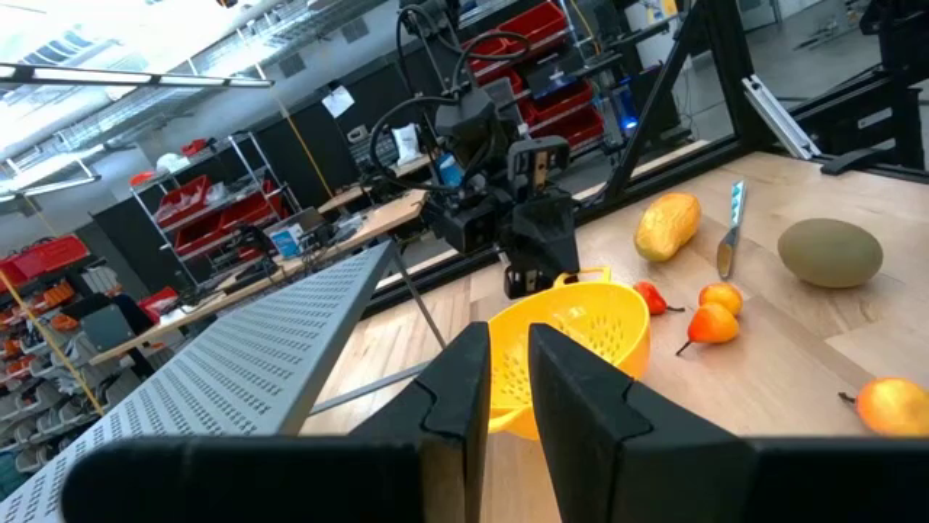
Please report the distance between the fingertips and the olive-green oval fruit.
35.4 centimetres
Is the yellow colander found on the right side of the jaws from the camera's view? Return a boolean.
true
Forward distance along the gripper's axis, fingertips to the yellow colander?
25.7 centimetres
